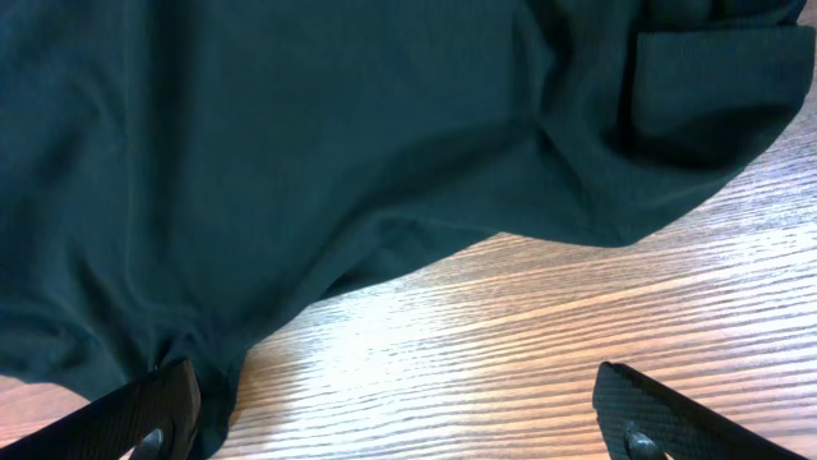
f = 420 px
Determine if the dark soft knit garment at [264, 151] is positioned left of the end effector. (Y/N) Y
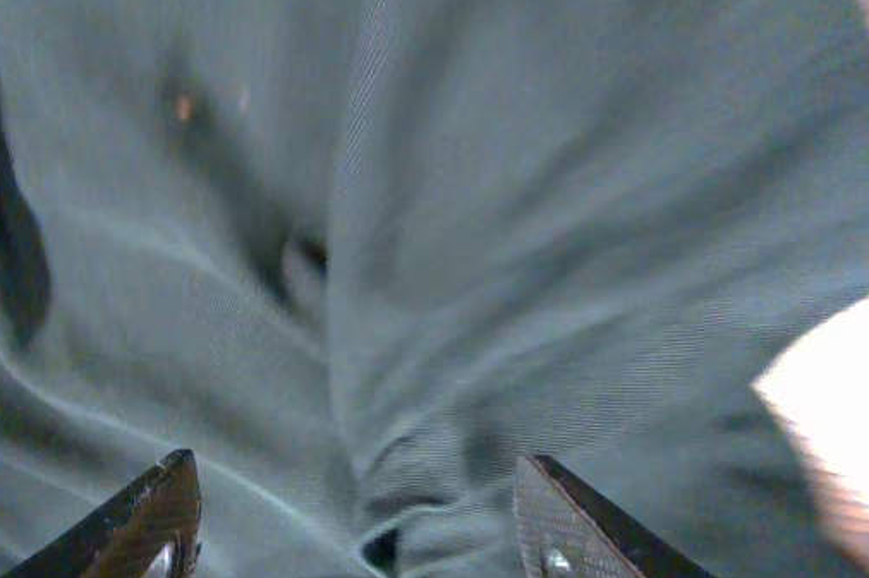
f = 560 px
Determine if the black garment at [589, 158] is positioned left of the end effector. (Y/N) N
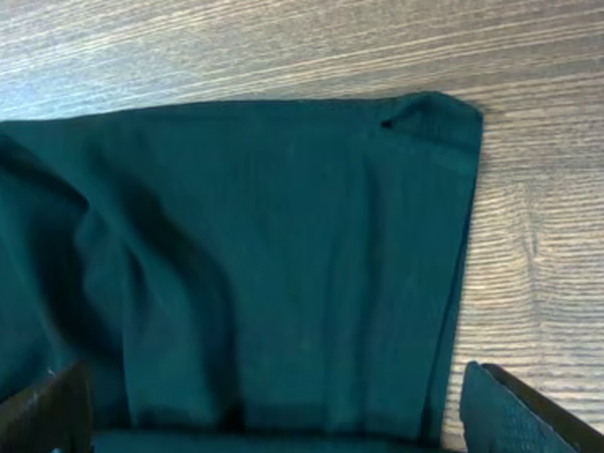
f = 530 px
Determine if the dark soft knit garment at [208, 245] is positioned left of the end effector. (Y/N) Y
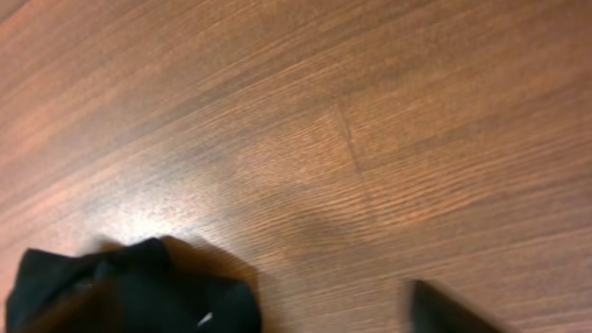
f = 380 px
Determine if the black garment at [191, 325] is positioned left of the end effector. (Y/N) Y
